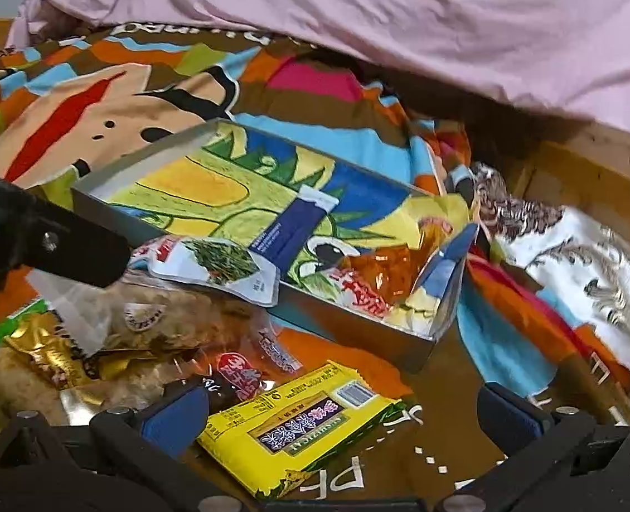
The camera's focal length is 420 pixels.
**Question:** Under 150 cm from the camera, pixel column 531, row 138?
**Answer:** Yes.

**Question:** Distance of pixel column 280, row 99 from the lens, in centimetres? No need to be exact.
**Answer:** That's 58 cm.

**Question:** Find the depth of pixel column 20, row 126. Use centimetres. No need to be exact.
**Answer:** 41 cm.

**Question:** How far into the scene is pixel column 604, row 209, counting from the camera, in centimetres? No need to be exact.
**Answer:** The camera is 47 cm from pixel column 604, row 209.

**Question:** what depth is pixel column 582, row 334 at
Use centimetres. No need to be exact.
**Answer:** Depth: 26 cm.

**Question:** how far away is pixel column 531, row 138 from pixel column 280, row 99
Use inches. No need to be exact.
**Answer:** Close to 19 in.

